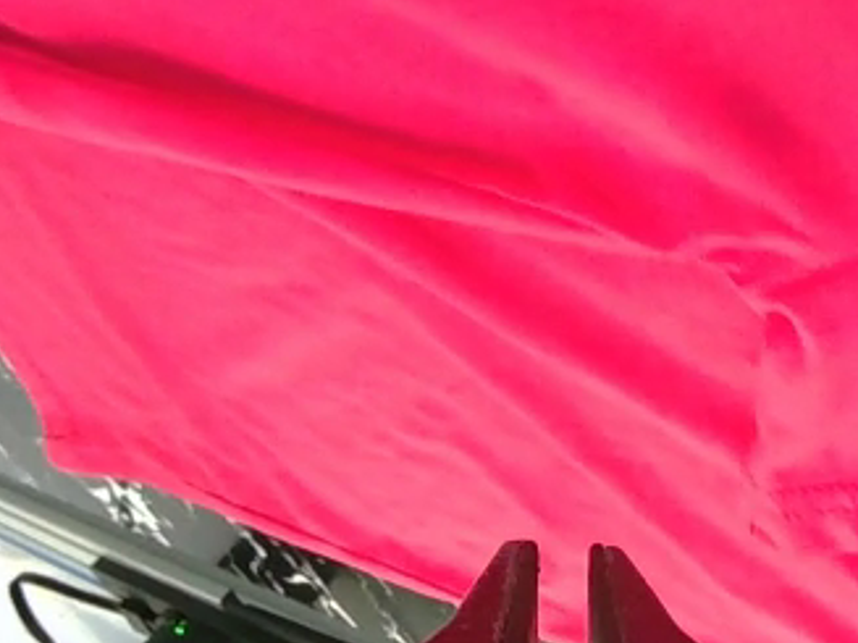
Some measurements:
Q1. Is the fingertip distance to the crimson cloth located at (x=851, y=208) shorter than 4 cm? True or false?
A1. False

